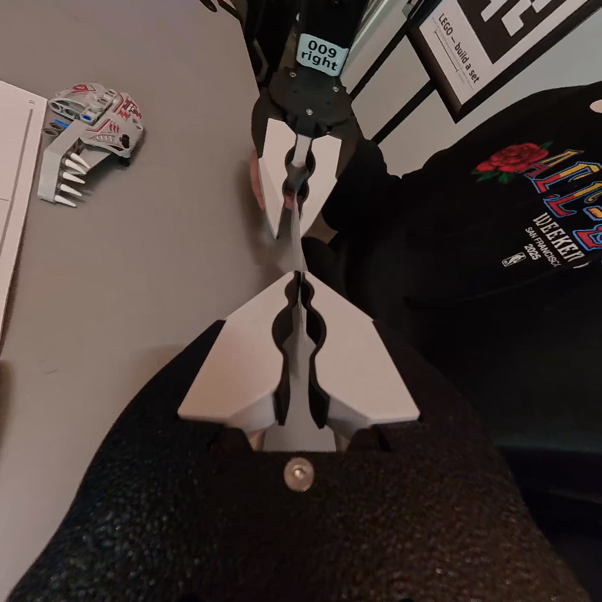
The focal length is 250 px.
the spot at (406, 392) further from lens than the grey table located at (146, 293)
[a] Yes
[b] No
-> [b]
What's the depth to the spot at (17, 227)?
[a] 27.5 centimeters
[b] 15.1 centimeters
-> [b]
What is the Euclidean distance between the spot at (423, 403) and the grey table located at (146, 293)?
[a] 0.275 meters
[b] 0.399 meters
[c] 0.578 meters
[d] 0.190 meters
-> [d]
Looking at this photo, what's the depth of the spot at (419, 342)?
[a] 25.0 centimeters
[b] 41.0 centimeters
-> [a]
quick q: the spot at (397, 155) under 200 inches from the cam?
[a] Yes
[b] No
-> [a]
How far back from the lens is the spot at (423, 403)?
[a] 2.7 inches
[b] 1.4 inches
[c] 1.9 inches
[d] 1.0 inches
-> [a]
